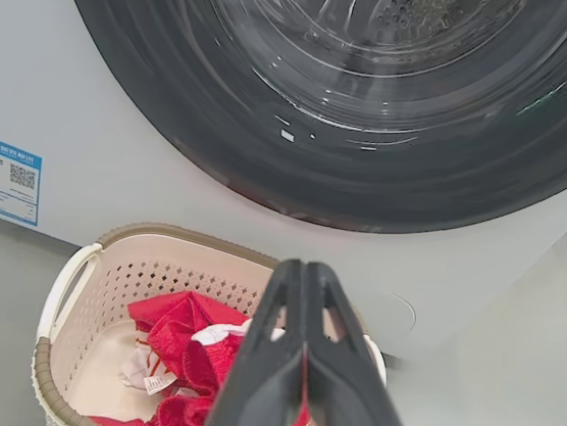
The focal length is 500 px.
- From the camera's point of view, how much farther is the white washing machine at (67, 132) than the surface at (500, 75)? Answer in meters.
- 0.077 meters
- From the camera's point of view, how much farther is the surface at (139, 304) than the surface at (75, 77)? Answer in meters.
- 0.070 meters
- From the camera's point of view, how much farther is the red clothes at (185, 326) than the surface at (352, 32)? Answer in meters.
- 0.075 meters
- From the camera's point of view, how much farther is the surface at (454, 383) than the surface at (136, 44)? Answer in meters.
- 0.313 meters
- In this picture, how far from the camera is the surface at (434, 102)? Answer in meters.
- 0.419 meters
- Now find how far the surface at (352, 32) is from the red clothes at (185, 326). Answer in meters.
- 0.309 meters
